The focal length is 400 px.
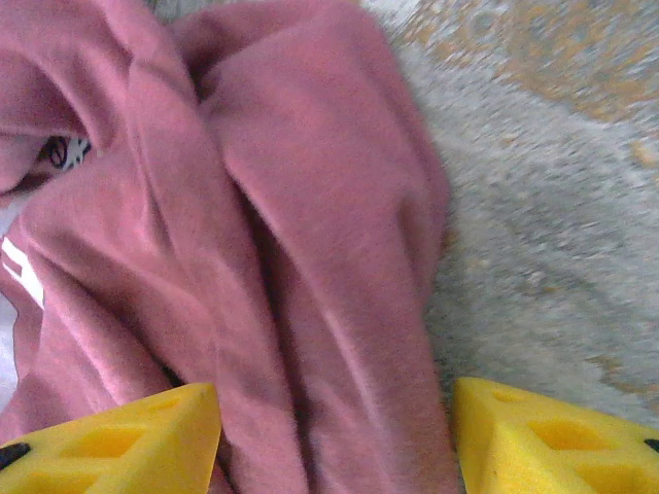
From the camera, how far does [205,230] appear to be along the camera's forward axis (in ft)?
0.319

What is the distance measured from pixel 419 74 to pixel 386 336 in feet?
0.220

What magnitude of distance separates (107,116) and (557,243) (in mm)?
135

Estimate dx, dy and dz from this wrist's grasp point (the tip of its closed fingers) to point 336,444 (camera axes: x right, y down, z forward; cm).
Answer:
(0.0, 1.8, 1.6)

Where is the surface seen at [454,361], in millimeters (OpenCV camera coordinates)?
(33, 30, 106)

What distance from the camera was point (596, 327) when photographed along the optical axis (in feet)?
0.299

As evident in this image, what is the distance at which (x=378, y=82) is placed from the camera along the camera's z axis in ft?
0.332

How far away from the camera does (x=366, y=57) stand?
0.336 ft

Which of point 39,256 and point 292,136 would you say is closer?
point 292,136

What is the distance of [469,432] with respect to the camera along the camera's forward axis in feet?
0.275

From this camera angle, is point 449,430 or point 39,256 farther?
point 39,256

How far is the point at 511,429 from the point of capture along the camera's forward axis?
0.219ft

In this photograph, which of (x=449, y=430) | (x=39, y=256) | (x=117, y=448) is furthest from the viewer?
(x=39, y=256)

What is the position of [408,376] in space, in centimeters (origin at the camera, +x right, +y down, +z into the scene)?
(1.7, 2.8, 8.6)

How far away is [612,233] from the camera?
0.088 meters

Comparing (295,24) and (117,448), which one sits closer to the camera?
(117,448)

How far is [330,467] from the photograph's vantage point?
0.111 m

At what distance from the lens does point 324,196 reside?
3.50 inches

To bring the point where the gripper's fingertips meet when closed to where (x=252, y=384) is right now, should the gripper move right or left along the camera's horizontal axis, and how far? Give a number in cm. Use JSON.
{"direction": "left", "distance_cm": 2.3}

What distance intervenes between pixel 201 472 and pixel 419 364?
5.1 cm

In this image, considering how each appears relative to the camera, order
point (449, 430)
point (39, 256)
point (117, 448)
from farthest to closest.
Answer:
point (39, 256) > point (449, 430) > point (117, 448)

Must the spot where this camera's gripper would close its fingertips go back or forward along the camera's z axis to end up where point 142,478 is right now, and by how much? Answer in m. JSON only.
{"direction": "back", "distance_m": 0.034}

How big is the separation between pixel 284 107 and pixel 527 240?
0.067 m

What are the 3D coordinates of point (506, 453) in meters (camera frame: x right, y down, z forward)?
(0.029, 0.034, 0.067)

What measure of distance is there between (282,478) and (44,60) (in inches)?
5.69

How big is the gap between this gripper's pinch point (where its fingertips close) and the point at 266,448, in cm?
3.4

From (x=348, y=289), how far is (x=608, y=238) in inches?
2.33
